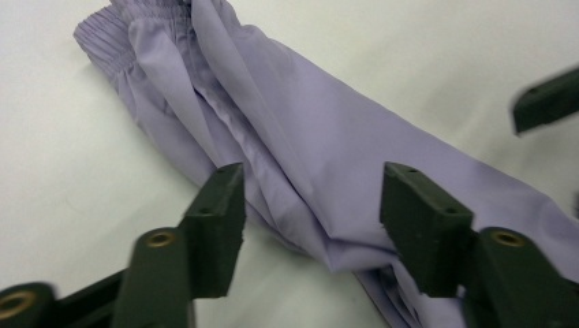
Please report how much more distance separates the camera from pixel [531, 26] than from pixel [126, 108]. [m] 0.095
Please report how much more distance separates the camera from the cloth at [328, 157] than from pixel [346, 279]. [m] 0.023
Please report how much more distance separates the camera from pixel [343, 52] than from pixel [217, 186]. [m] 0.128
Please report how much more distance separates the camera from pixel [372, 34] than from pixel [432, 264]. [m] 0.155
